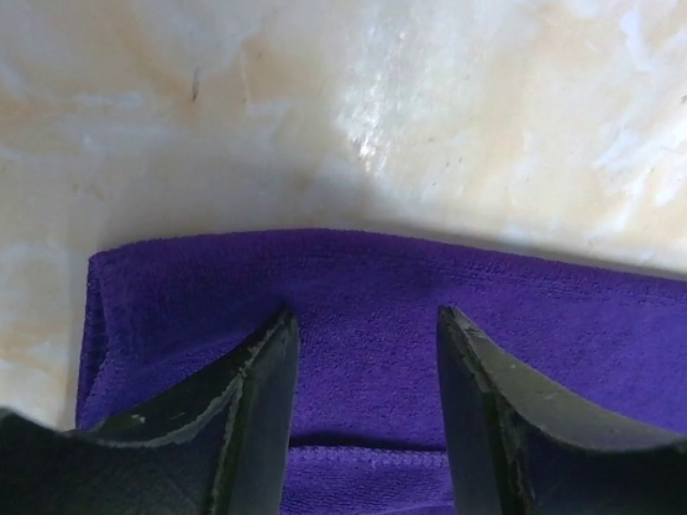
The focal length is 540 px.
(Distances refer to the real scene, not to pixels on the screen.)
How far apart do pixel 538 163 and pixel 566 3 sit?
0.138 ft

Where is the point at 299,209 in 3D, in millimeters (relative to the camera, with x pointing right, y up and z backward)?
(-11, 12, -134)

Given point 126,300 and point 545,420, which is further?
point 126,300

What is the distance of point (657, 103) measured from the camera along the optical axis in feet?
0.48

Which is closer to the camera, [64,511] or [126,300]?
[64,511]

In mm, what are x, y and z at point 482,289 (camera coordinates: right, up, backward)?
(44, -10, -166)

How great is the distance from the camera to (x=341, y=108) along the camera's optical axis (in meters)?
0.12

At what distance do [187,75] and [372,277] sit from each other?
0.233 ft

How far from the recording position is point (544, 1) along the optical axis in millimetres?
121

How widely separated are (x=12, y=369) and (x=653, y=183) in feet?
0.63

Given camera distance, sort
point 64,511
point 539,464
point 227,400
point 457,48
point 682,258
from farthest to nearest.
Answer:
point 682,258, point 457,48, point 227,400, point 539,464, point 64,511

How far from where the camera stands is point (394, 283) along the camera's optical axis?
15.4 centimetres

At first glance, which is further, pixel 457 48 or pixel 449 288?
pixel 449 288

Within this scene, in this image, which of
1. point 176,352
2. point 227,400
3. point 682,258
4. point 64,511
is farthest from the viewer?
point 682,258

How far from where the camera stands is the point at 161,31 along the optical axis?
104mm

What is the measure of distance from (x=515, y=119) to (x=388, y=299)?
0.06 m

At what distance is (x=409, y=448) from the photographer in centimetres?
19.4

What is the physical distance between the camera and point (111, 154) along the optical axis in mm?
114

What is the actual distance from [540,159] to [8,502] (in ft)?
0.47

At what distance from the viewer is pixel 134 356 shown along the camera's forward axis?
13.8 cm

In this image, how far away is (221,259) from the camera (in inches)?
5.21

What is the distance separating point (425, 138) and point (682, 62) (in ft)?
0.26

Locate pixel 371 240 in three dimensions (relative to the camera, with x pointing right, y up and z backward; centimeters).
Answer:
(0.8, 0.5, -14.4)
